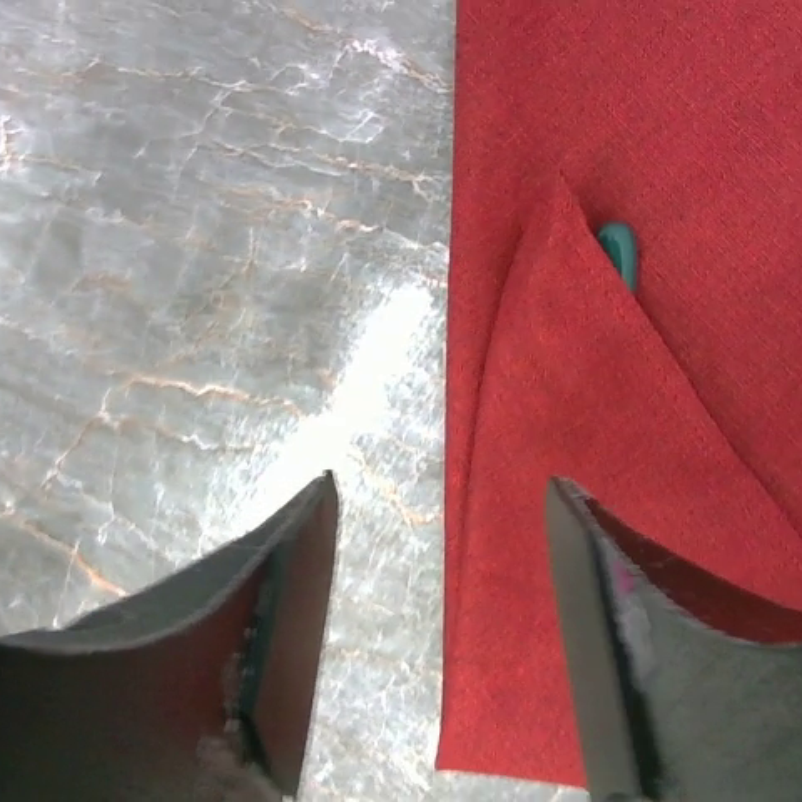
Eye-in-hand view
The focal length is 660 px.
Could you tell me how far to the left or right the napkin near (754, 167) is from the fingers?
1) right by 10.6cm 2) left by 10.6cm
1
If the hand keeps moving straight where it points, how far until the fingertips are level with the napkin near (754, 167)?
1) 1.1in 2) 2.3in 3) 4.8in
3
